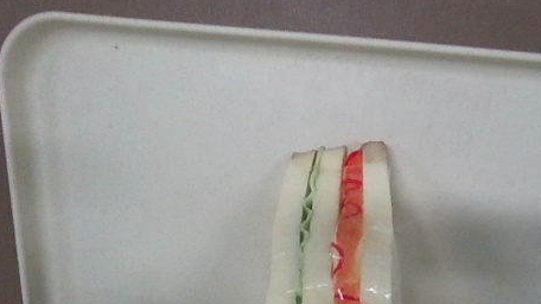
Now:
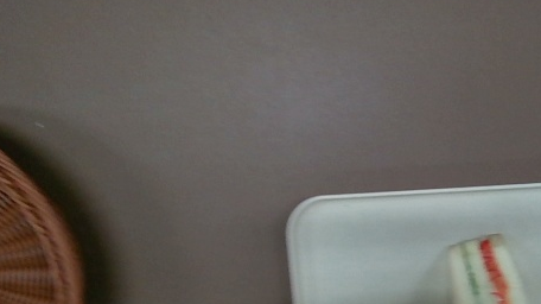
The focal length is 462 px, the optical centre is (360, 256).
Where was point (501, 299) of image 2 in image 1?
[340, 258]
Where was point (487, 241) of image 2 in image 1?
[357, 153]
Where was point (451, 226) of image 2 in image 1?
[300, 115]
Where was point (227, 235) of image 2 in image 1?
out of view
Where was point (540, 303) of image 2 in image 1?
[448, 288]
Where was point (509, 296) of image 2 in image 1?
[359, 254]
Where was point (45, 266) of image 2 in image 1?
out of view
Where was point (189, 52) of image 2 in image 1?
out of view
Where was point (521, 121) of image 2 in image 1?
out of view
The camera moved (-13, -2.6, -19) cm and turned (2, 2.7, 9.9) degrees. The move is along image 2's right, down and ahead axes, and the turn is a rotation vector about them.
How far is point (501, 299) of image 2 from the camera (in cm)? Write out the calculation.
Match in image 1: (340, 258)
Lens distortion: small
Corrected for the turn = (340, 258) rotated by (-2, -2.7, -9.9) degrees = (320, 279)
Shift in x = 320 − 501 = -181 px
Pixels from centre = 320 − 360 = -40 px
Depth = (focal length × move right − pixels from centre × move ahead) ÷ shift = (462 × (-13) − (-40) × (-19)) ÷ (-181) = (-6006 − 760) ÷ (-181) = -6766 ÷ (-181) = 37.4 cm
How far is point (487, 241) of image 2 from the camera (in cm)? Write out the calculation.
Match in image 1: (357, 153)
Lens distortion: small
Corrected for the turn = (357, 153) rotated by (-2, -2.7, -9.9) degrees = (319, 173)
Shift in x = 319 − 487 = -168 px
Pixels from centre = 319 − 360 = -41 px
Depth = (focal length × move right − pixels from centre × move ahead) ÷ shift = (462 × (-13) − (-41) × (-19)) ÷ (-168) = (-6006 − 779) ÷ (-168) = -6785 ÷ (-168) = 40.4 cm
